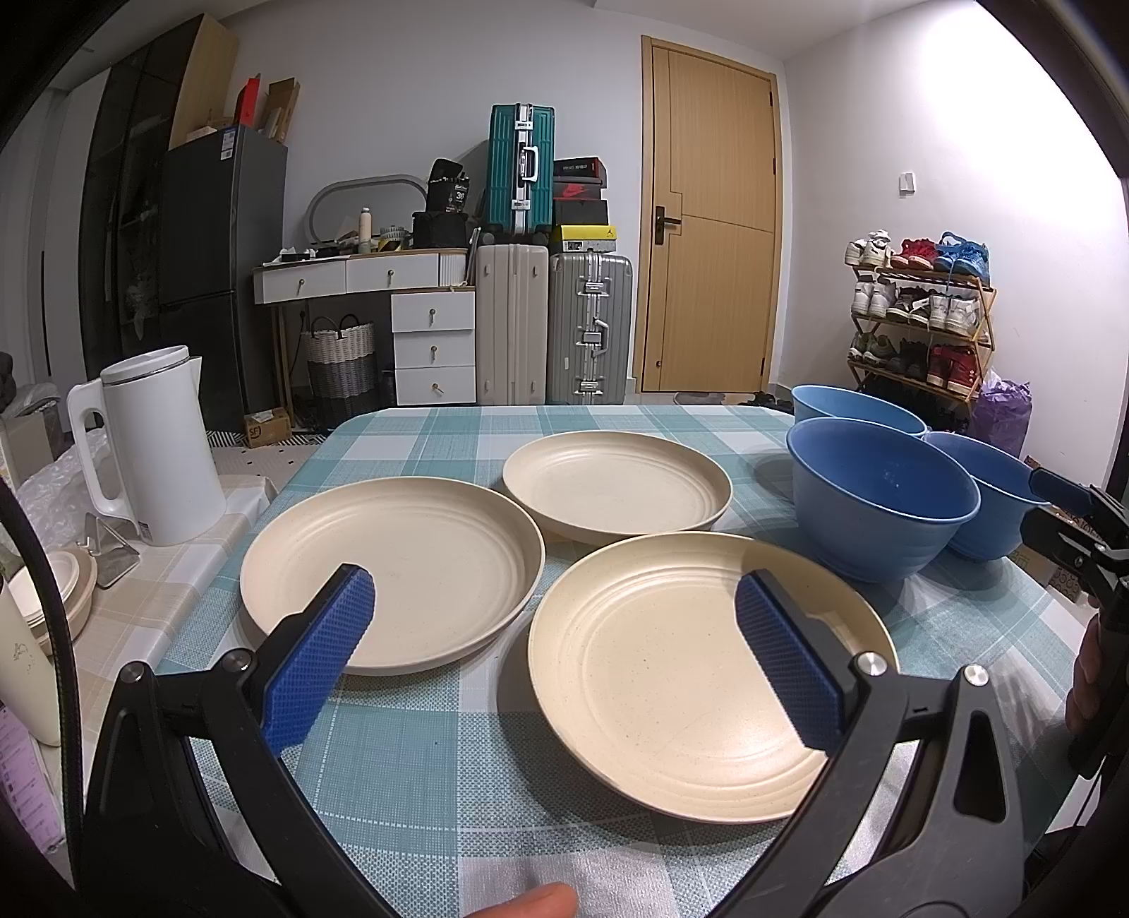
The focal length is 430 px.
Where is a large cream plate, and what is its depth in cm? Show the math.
Pixel: (590, 486)
Endpoints: (506, 487), (731, 487)
Apparent span = 731 - 506 = 225 px
True span ≈ 23.0 cm
Depth = focal length × true span / apparent span = 430 × 23.0 / 225 = 44.0 cm
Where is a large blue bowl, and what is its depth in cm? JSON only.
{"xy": [844, 495], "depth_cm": 25.1}
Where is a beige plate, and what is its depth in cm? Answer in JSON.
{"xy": [648, 680], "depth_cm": 22.4}
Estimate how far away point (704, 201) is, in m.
2.475
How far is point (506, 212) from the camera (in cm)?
193.4
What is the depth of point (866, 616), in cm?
21.7
